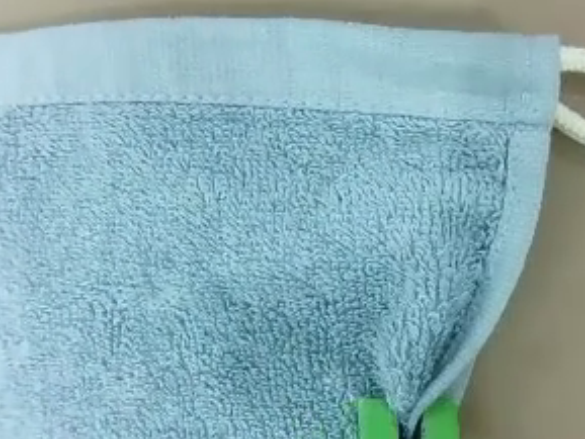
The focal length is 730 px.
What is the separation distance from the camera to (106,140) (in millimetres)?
150

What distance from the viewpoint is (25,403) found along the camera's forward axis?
16.2 centimetres

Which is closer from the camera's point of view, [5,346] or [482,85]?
[482,85]

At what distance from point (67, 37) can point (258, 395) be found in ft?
0.29

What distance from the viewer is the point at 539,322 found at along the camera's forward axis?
0.15 meters

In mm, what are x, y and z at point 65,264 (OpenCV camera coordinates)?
(-50, 9, 156)

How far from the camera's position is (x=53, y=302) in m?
0.16

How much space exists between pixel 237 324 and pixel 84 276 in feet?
0.12

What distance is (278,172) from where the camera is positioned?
0.14 m

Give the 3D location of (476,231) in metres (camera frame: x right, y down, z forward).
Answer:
(0.034, 0.002, 0.132)

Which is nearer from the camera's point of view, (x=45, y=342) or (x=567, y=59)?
(x=567, y=59)

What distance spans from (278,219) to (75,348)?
2.22 inches

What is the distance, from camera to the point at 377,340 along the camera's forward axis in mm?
139

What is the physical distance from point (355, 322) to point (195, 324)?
0.110 ft

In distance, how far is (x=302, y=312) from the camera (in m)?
0.14

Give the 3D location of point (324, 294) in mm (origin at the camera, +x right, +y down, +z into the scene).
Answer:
(6, 14, 141)

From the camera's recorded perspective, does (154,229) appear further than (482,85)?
Yes

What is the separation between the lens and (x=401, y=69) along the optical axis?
0.430 ft

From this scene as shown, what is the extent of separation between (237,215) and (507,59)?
2.33 inches

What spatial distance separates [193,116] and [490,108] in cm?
5.8

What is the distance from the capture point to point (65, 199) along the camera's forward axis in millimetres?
154
